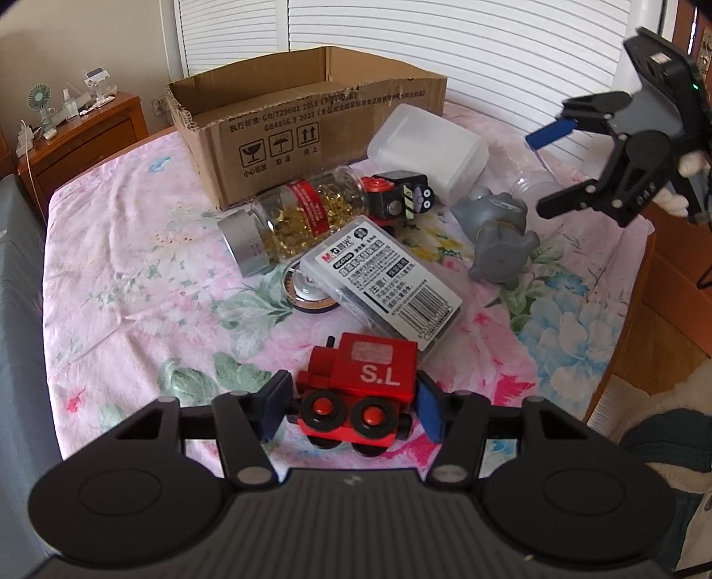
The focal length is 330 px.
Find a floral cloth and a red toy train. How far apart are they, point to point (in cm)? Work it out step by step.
Floral cloth: pixel (151, 310), depth ≈ 19.0 cm
Red toy train: pixel (357, 389), depth ≈ 12.3 cm
Offset across the image ≈ 13.6 cm
Depth offset = 19.0 − 12.3 = 6.7 cm
Distance = √(offset across the image² + depth offset²) = √(13.6² + 6.7²) = 15.2 cm
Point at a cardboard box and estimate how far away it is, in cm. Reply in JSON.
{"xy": [260, 123], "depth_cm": 21.2}
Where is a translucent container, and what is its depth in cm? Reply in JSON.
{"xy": [418, 141], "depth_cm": 24.1}
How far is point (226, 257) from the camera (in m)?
0.218
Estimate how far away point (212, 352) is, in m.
0.175
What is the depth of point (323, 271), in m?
0.178
